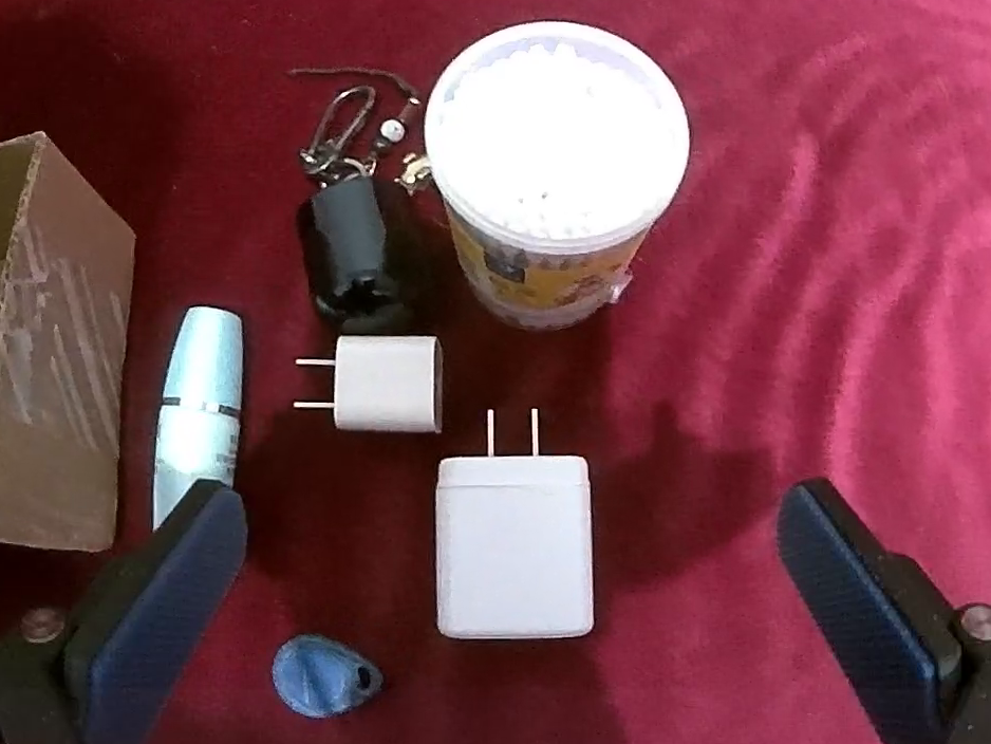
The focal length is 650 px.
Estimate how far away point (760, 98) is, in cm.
24.8
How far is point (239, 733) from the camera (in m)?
0.161
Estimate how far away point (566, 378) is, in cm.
20.8
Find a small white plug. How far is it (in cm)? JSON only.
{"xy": [513, 520], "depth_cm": 17.0}
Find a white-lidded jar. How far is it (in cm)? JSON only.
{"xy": [560, 137], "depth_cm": 14.8}
